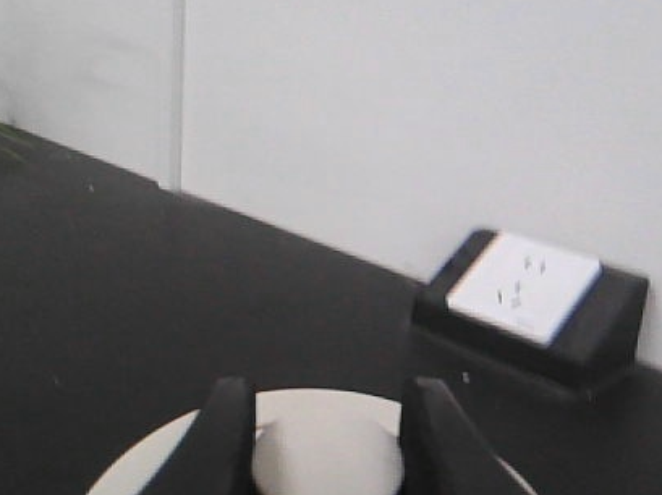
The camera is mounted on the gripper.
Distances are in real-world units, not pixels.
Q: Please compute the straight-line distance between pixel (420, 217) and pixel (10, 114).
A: 30.3 in
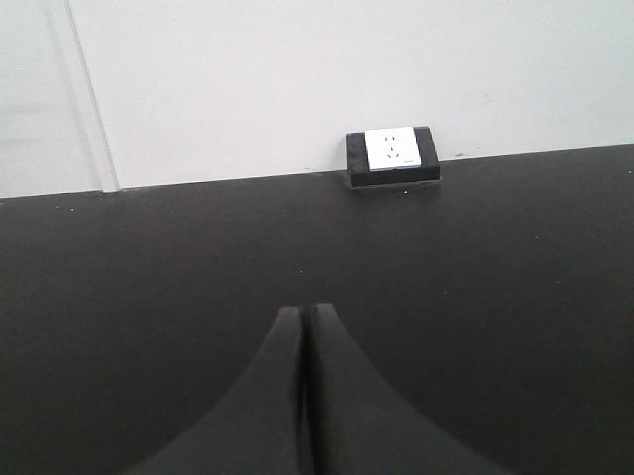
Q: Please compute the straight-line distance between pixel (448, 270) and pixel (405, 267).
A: 1.8 in
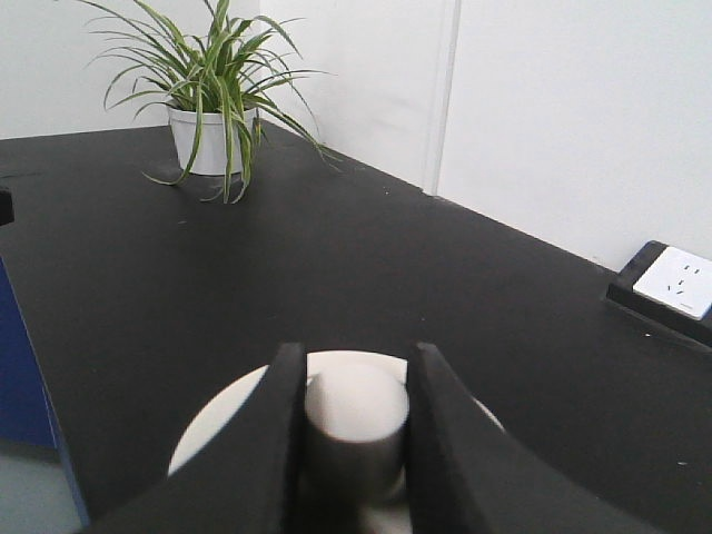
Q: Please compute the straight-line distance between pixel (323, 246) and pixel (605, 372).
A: 16.9 in
